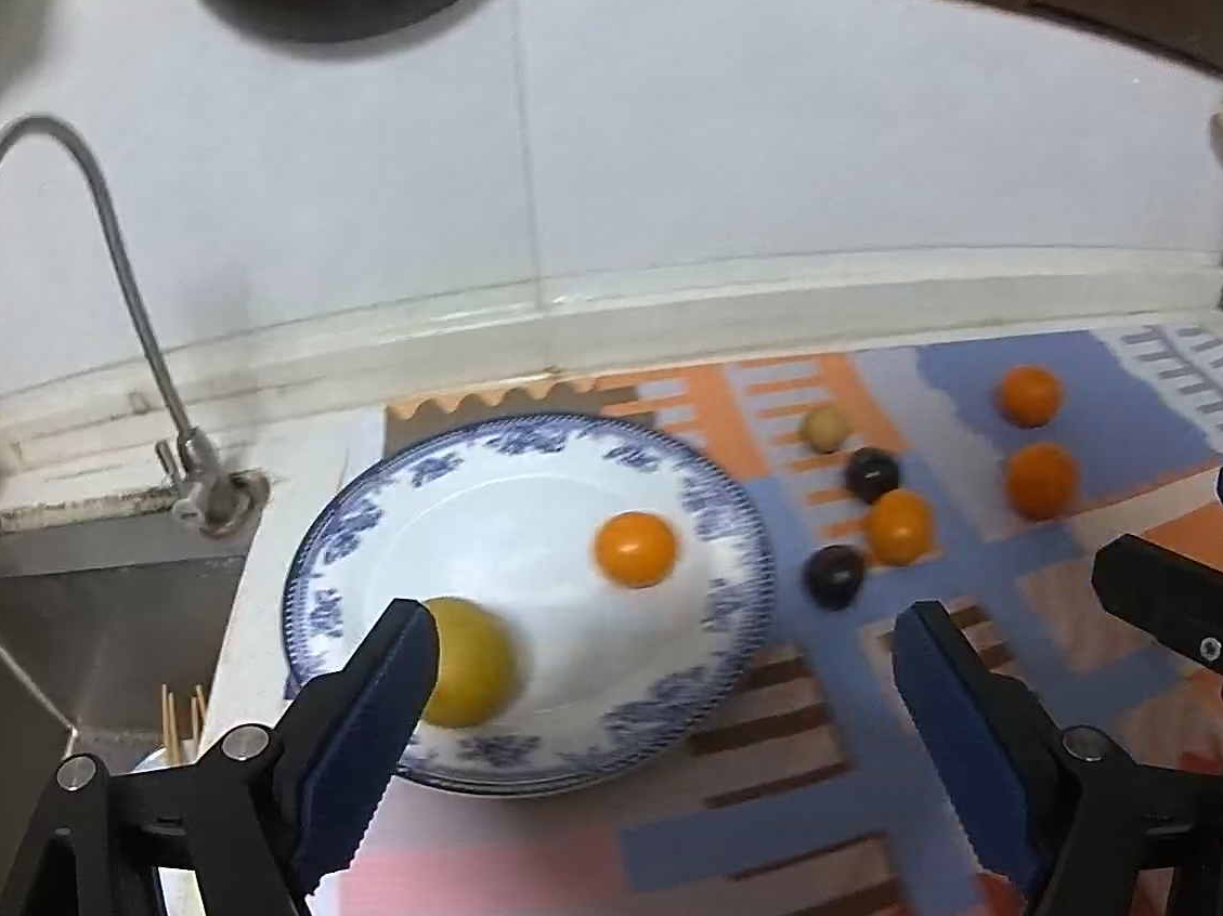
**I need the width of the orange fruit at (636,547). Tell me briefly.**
Measured across, the orange fruit at (636,547) comes to 3.6 centimetres.

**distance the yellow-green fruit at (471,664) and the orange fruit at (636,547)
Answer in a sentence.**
From the yellow-green fruit at (471,664) to the orange fruit at (636,547) it is 8.7 centimetres.

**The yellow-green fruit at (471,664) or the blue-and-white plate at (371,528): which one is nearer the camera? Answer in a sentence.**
Of the yellow-green fruit at (471,664) and the blue-and-white plate at (371,528), the one in front from the camera's view is the yellow-green fruit.

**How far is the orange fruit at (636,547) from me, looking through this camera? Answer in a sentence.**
From the viewpoint of this photo, the orange fruit at (636,547) is 27.0 centimetres away.

